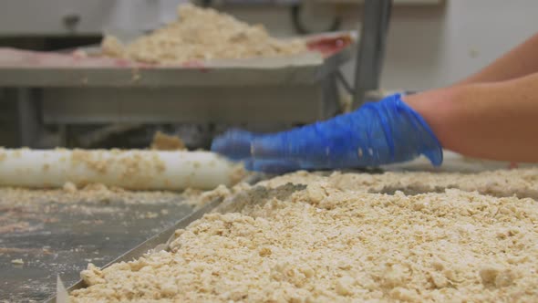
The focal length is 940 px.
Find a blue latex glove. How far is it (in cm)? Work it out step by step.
Location: (337, 141)
Edges: (213, 151), (432, 132)
Apparent size = √((432 − 213)² + (151 − 132)²) = 220 px
Real size ≈ 21.0 cm
Depth = focal length × real size ÷ apparent size = 940 × 21.0 ÷ 220 = 89.7 cm
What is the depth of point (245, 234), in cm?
75.9
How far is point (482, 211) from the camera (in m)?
0.772
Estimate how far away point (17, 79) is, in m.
1.175
